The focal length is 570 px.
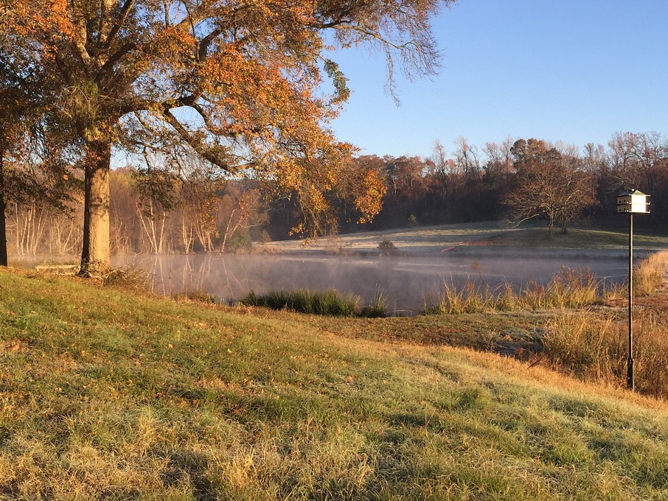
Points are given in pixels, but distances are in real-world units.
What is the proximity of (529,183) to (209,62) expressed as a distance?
5115 centimetres

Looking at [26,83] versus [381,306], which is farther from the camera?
[381,306]

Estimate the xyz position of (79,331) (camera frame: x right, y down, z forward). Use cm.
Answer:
(-326, 105, 736)

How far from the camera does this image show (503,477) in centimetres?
346

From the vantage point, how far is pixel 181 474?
11.7 ft

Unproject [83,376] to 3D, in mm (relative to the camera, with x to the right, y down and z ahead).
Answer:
(-2447, 1234, 5615)

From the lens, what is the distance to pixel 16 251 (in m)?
49.8

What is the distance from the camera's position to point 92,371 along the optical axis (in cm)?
581

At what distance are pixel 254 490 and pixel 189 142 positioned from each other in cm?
1246

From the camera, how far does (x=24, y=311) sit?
7.88 m

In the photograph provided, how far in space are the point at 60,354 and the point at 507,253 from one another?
4332cm

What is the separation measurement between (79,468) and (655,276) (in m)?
21.2

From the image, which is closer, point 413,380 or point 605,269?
point 413,380

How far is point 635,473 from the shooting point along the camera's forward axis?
3928 millimetres

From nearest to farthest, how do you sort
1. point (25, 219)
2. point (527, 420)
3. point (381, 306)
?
point (527, 420)
point (381, 306)
point (25, 219)

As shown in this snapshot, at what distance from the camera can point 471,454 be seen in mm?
4001

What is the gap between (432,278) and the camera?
28699 mm

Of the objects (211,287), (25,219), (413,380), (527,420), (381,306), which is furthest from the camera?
(25,219)

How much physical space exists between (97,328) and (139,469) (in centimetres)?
456

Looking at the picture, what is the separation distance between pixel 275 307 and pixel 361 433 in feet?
43.4

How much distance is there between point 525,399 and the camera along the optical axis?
6.17m

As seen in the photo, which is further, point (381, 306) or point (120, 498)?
point (381, 306)

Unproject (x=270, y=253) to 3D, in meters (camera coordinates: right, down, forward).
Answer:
(-5.81, 0.33, 52.10)
